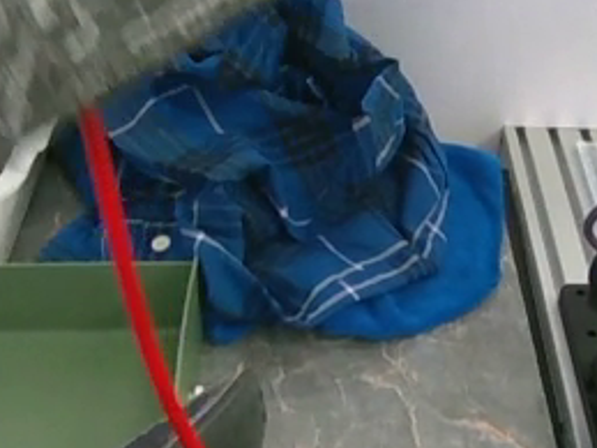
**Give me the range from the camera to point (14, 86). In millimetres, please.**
~85 mm

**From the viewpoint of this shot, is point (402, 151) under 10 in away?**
no

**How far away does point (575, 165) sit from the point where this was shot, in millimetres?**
~754 mm

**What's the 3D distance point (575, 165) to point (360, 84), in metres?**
~0.241 m

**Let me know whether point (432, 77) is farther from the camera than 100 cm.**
no

